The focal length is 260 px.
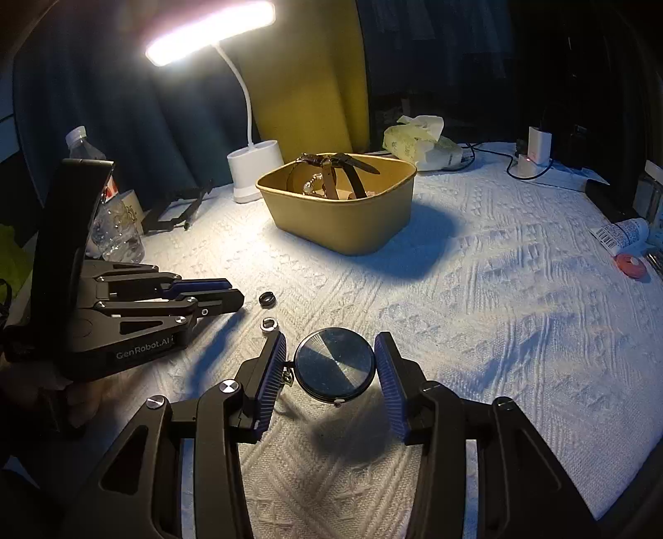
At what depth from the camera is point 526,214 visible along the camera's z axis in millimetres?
223

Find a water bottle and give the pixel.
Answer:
(108, 207)

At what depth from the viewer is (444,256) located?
0.655ft

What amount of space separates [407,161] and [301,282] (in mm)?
261

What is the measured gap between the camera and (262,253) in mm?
252

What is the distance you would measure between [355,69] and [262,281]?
15.59 inches

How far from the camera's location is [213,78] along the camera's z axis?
0.329m

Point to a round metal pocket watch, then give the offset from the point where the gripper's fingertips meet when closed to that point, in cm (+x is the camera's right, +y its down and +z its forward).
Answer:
(335, 365), offset (0.1, 0.5, -1.7)

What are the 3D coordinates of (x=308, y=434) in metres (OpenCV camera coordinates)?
(-0.011, 0.083, 0.114)

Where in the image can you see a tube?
(622, 234)

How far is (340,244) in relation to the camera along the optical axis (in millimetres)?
218

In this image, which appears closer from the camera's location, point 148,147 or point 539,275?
point 539,275

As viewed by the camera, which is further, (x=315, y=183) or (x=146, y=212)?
(x=146, y=212)

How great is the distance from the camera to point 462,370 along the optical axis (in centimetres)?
12.3

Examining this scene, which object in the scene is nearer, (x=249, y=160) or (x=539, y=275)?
(x=539, y=275)

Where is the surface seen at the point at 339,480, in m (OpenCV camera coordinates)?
(0.004, 0.099, 0.093)

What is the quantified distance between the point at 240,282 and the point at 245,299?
0.087 ft

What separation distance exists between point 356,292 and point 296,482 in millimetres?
134

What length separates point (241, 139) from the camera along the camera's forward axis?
0.429 metres

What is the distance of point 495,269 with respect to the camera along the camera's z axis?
0.175 m
